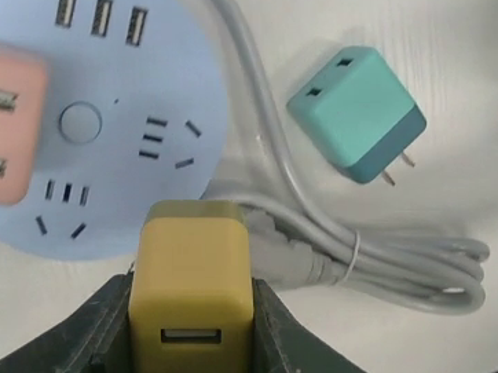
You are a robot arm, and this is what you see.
In the camera image, the round blue socket hub at (74,119) is present on which side of the yellow two-port USB plug at (190,313): right or left?
Answer: Left.
Would a left-to-right scan of this photo reach the round blue socket hub at (74,119) before the teal plug at (356,112)?
Answer: Yes.
With one ping from a sonar on the camera, would it pick up the echo off the yellow two-port USB plug at (190,313) before the one off the teal plug at (356,112)?
Answer: Yes.
